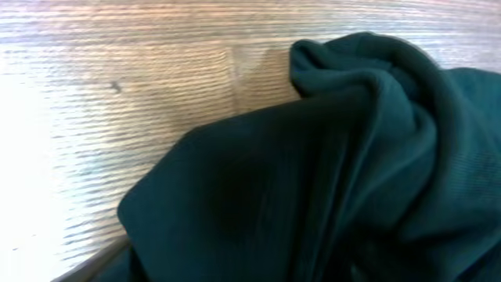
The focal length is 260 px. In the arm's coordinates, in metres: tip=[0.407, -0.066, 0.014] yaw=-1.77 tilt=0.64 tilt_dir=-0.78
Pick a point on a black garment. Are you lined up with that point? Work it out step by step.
Black garment: at (334, 187)
Spot straight below the gripper: (248, 231)
Gap right in the picture ≈ 0.021 m
Gap up in the picture ≈ 0.017 m
Picture right, in the arm's axes = (cos(yaw), sin(yaw)) = (cos(-1.77), sin(-1.77)) = (-0.198, -0.980)
Picture up, in the arm's axes = (-sin(yaw), cos(yaw)) = (0.980, -0.198)
Move = gap right × picture right + gap up × picture up = 0.021 × (-0.198, -0.980) + 0.017 × (0.980, -0.198) = (0.013, -0.024) m
New position = tip + move = (0.407, -0.066) + (0.013, -0.024) = (0.420, -0.090) m
Length of the move = √(0.013² + (-0.024)²) = 0.027 m
Lined up (within 0.02 m)? 0.027 ≥ 0.02, so no
